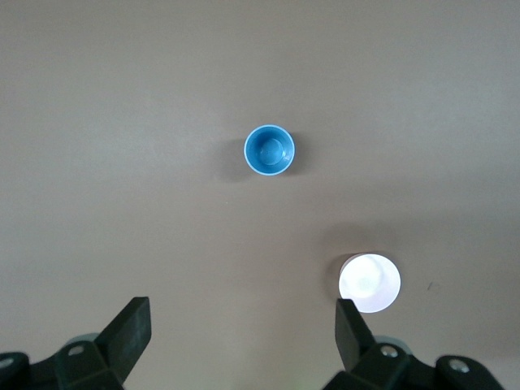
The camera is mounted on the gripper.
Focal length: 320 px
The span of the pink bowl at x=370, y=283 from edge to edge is 11.8 cm.
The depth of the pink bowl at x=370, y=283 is 63.9 cm.
